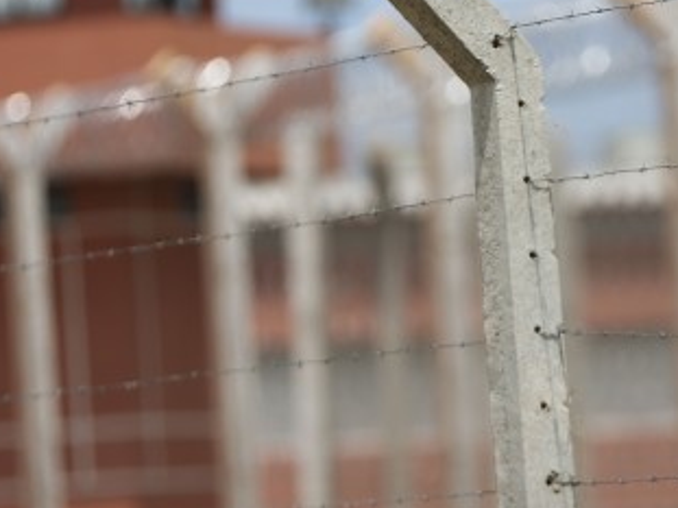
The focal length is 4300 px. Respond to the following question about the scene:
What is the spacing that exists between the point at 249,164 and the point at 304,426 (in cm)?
705

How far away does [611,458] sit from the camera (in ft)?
155

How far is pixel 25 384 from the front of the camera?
3245 cm

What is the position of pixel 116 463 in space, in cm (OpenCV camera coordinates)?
(-182, 171, 3529)

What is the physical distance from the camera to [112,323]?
1410 inches

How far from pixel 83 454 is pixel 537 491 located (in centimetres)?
2670

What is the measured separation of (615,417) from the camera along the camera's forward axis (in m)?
48.1

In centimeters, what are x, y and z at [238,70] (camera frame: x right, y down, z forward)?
(-71, -129, 3032)

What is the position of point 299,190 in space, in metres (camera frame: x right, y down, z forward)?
(-0.28, -0.46, 31.13)

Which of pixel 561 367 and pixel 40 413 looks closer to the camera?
pixel 561 367

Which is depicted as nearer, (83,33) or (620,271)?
(83,33)

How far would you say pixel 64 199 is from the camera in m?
35.7

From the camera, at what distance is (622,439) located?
47659mm

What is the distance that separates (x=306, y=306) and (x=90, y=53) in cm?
537

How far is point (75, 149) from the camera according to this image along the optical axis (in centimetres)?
3362

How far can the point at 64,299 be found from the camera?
35.9 metres

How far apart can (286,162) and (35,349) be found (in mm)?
2974

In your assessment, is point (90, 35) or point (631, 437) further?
point (631, 437)

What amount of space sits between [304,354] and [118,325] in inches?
227

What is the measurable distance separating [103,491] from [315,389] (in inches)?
210

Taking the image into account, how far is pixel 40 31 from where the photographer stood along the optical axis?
3484 cm

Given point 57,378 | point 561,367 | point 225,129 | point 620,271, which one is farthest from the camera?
point 620,271

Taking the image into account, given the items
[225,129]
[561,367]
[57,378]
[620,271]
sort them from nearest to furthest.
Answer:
[561,367], [225,129], [57,378], [620,271]
